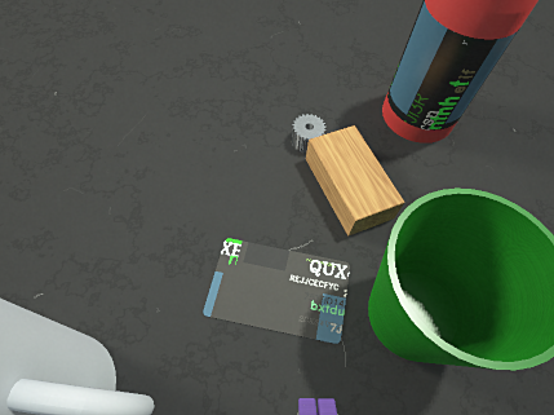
Q: How deep is the card at [279, 291] relative to the fingertips, in the gripper's pointing direction?
(A) 0.06 m (B) 0.20 m (C) 0.11 m
A: C
Q: How deep is the bottle at [465, 26] relative to the fingertips, in the gripper's pointing direction?
(A) 0.18 m (B) 0.12 m
A: B
Q: How deep is the block at [353, 180] relative to the fingertips, in the gripper's pointing direction?
(A) 0.10 m (B) 0.19 m (C) 0.14 m
A: C
Q: How deep is the gear at [306, 131] relative to the fingertips, in the gripper's pointing direction?
(A) 0.17 m (B) 0.32 m (C) 0.09 m (D) 0.05 m
A: A
Q: How deep is the cup at [473, 285] relative to the fingertips, in the gripper's pointing direction?
(A) 0.17 m (B) 0.03 m (C) 0.09 m (D) 0.05 m
A: C
Q: How deep is the surface at [257, 115] relative to the fingertips, in the gripper's pointing direction?
(A) 0.14 m (B) 0.20 m (C) 0.07 m (D) 0.10 m
A: B
Q: Operator check: the surface at [257, 115] left or right of TCP?
(A) right (B) left
A: B
